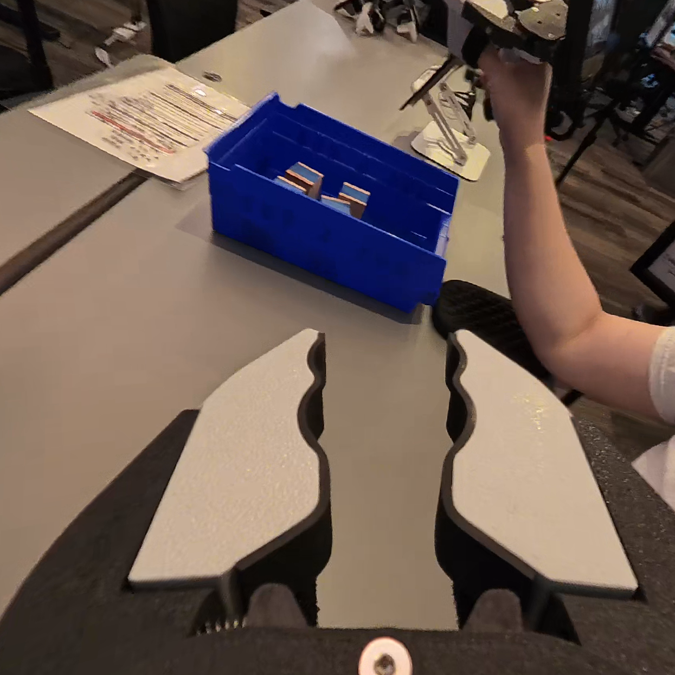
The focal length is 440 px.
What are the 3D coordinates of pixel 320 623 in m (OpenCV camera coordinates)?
(-0.010, 0.208, 0.309)

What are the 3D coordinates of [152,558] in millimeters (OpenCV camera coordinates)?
(-26, 33, 66)

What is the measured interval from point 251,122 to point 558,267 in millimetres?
413

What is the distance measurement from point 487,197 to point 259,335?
2.222 feet

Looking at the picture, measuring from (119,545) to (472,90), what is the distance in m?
1.554

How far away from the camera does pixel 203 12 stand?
123.1 centimetres

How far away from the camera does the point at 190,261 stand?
0.516 m

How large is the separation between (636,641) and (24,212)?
23.37 inches

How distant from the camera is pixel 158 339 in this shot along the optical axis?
437mm

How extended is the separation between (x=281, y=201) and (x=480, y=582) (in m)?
0.473

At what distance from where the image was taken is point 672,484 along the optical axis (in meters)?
0.364

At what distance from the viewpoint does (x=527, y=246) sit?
50.3cm

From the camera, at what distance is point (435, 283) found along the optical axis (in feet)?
1.668

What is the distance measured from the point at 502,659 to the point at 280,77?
3.713 feet

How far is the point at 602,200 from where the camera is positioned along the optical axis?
9.884 feet

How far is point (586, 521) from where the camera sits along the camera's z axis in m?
0.065

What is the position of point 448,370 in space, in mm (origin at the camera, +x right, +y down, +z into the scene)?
(33, 10, 124)

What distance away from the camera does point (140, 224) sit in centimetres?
53.3
